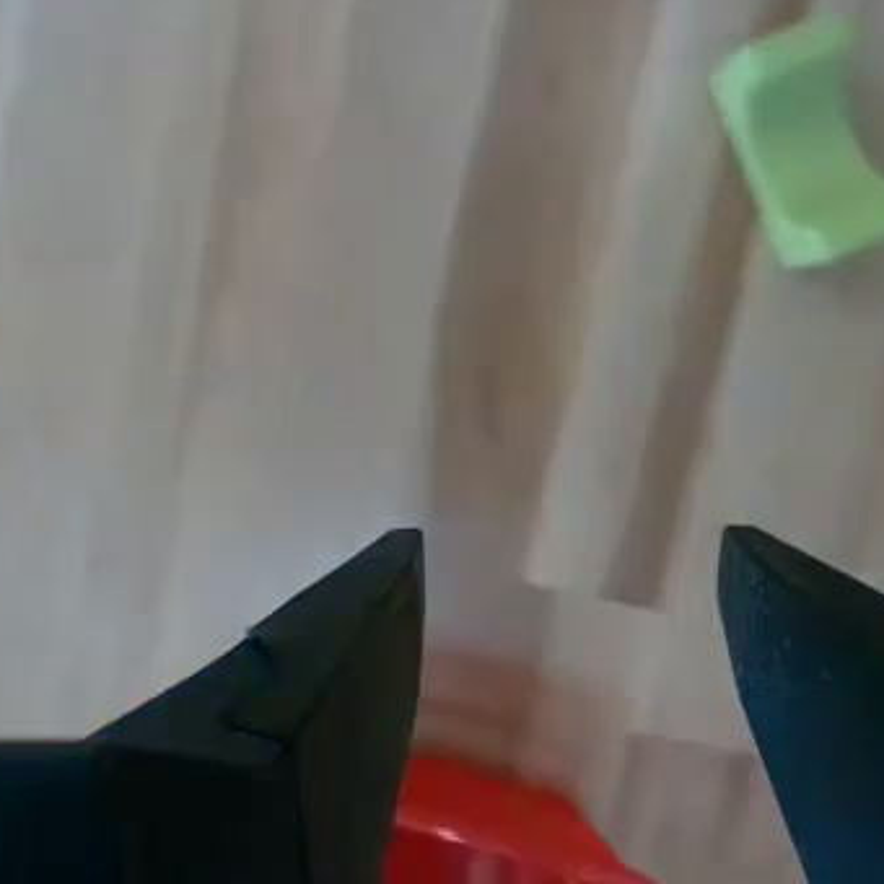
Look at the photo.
Query: How far is the green arch block at pixel column 812, row 143 in front of your fingers, counting only the direction they point?
Result: Around 15.8 centimetres.
Query: What is the two-direction offset between the gripper axis and the green arch block at pixel column 812, row 143?
Result: 7.7 centimetres to the right / 4.9 centimetres up.
